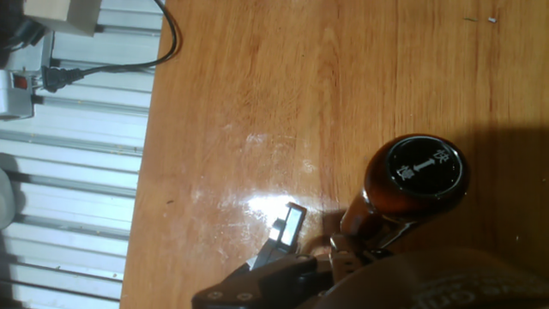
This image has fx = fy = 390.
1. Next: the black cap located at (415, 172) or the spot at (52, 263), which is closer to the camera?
The black cap located at (415, 172), it seems.
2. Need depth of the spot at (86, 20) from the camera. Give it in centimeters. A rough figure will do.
It's 43 centimeters away.
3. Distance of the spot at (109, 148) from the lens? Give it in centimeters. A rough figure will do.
I'd estimate 43 centimeters.
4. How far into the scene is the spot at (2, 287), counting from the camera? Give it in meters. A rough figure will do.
It's roughly 0.43 meters from the lens.
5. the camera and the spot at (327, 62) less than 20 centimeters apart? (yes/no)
No
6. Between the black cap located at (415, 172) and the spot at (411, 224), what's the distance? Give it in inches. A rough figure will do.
Close to 1 inch.
